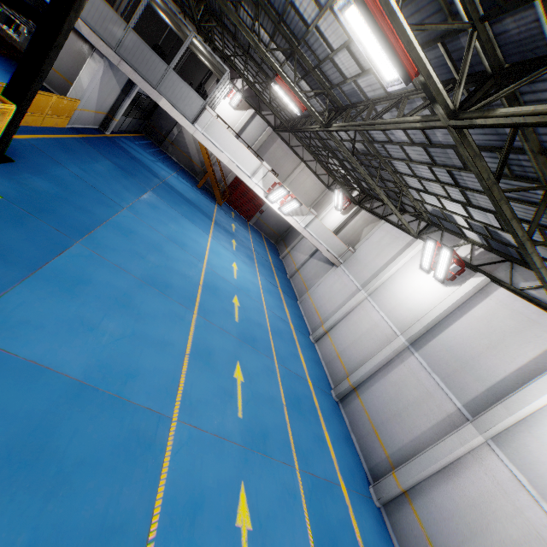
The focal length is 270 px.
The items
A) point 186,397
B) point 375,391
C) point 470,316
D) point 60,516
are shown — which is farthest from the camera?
point 375,391

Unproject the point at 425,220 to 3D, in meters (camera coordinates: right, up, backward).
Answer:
(8.30, 2.88, -14.96)

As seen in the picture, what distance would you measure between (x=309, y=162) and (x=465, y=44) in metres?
22.9

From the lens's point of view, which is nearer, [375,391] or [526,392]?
[526,392]

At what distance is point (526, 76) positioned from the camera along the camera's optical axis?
423 cm

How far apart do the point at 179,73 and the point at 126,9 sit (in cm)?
800

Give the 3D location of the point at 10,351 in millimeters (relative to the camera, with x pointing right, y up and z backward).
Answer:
(-4516, -1344, -4699)

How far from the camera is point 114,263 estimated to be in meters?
8.38

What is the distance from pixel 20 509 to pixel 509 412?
10.8 meters

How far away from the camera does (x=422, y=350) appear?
10.9 metres

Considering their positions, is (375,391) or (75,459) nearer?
(75,459)

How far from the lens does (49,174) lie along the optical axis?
367 inches

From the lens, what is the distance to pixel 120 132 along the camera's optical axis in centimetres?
1917

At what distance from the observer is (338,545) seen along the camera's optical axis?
6633mm

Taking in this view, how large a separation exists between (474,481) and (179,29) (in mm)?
22136

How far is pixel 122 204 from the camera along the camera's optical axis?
11539mm

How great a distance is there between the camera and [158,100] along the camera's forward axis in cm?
1302

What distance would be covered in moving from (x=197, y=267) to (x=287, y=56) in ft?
33.1

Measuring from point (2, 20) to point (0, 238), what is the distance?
17.6m

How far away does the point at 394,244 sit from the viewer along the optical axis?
51.5 ft

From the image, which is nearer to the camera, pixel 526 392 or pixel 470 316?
pixel 526 392

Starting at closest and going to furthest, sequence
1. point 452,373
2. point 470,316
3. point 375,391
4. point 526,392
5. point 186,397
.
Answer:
point 186,397 < point 526,392 < point 452,373 < point 470,316 < point 375,391

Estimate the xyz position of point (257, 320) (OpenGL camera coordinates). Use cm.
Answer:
(-73, -220, -1268)
